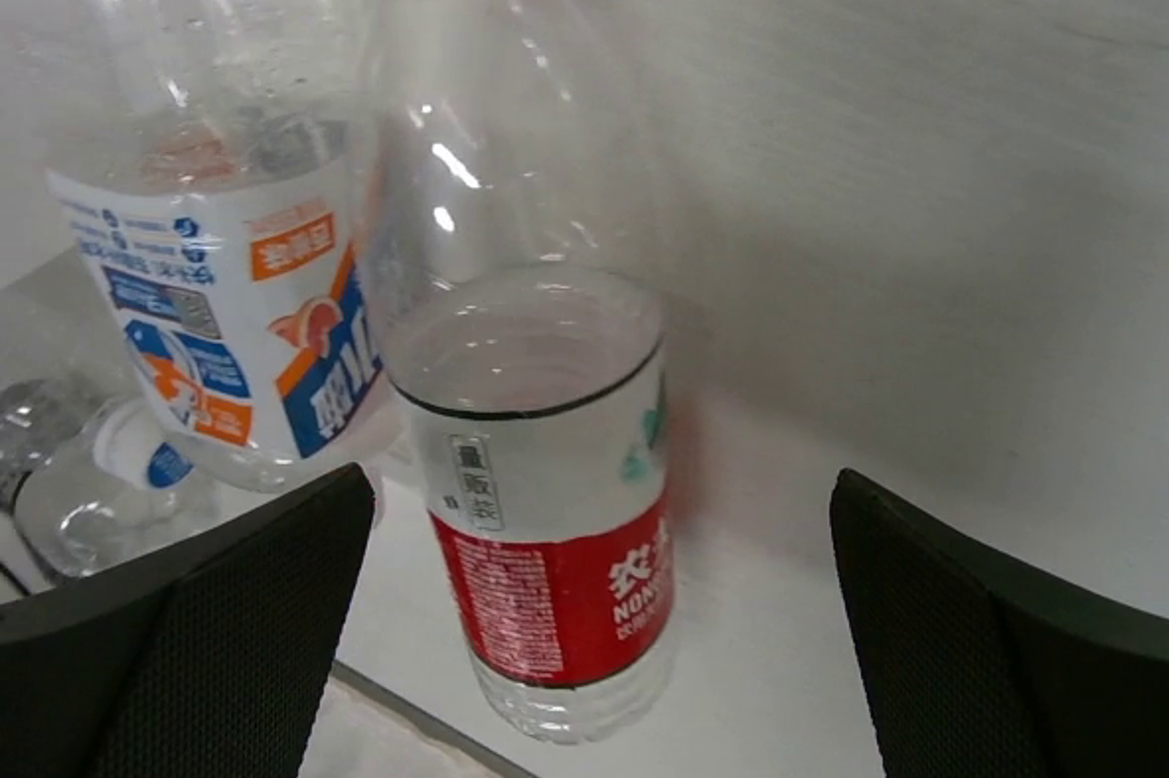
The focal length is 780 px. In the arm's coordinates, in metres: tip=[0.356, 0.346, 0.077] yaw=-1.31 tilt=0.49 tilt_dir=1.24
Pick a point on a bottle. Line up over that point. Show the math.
Bottle: pixel (200, 180)
Spot straight below the gripper: (656, 399)
Error right in the image ≈ -0.094 m
Error up in the image ≈ 0.043 m
Image right, in the arm's axes = (cos(yaw), sin(yaw)) = (cos(-1.31), sin(-1.31)) = (0.258, -0.966)
Image up, in the arm's axes = (-sin(yaw), cos(yaw)) = (0.966, 0.258)
Move = error right * image right + error up * image up = -0.094 * (0.258, -0.966) + 0.043 * (0.966, 0.258) = (0.017, 0.102) m
Target = tip + move = (0.356, 0.346) + (0.017, 0.102) = (0.373, 0.448) m
Length of the move = sqrt(0.017^2 + 0.102^2) = 0.103 m
Lined up before the move (within 0.02 m)? 0.103 >= 0.02, so no
